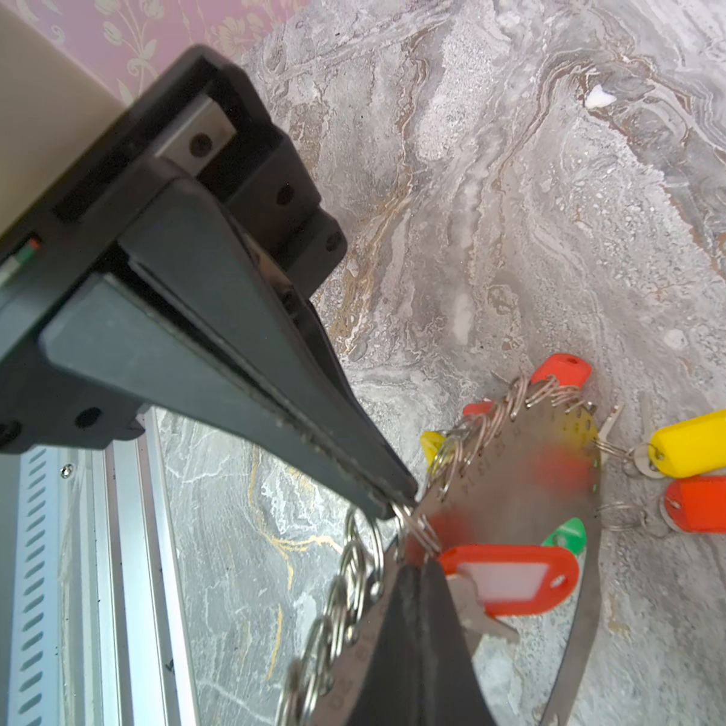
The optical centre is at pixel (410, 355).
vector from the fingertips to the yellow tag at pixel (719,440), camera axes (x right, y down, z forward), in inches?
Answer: [5.0, -0.6, 3.0]
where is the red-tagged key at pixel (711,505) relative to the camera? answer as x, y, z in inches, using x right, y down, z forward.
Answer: [4.8, 2.4, 6.7]
